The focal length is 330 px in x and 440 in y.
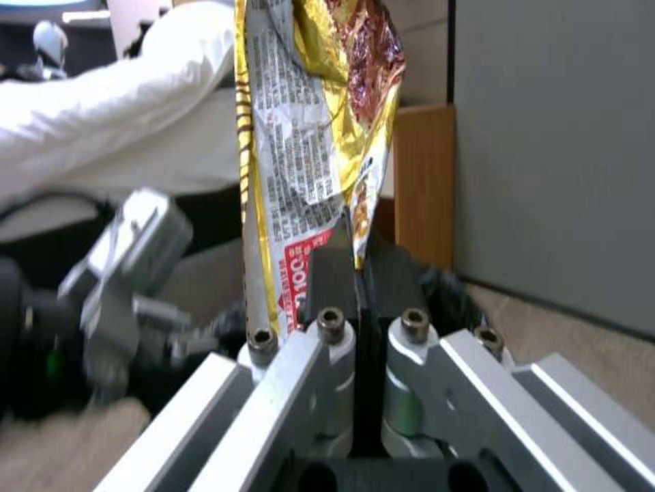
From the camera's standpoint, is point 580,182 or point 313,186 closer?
point 313,186

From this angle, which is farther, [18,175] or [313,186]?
[18,175]

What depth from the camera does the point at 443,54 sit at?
97.1cm

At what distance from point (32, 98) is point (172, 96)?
266 millimetres

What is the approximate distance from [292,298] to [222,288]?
0.92 m

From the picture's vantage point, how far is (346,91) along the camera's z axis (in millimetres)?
151

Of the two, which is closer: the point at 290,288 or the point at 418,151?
the point at 290,288

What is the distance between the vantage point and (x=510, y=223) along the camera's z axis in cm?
94.6

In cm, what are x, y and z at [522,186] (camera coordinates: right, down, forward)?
(52.9, -12.0, 89.8)

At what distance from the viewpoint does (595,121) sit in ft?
2.46

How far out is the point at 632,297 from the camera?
774 millimetres

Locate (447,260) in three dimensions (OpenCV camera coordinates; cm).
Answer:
(38.0, 3.4, 106.0)

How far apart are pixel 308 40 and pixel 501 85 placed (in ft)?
2.94

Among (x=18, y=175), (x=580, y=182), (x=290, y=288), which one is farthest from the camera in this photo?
(x=580, y=182)

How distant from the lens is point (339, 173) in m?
0.15

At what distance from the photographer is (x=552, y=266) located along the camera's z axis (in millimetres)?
887

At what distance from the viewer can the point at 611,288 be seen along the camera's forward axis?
80.1cm

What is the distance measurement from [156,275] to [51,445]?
0.74 metres

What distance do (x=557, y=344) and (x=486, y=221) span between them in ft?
1.07

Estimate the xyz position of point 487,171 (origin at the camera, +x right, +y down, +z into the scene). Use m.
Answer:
(0.461, -0.162, 0.959)

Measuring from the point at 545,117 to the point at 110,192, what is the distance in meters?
1.06

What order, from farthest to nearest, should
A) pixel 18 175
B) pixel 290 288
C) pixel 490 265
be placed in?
1. pixel 490 265
2. pixel 18 175
3. pixel 290 288

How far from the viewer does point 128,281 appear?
0.18 meters
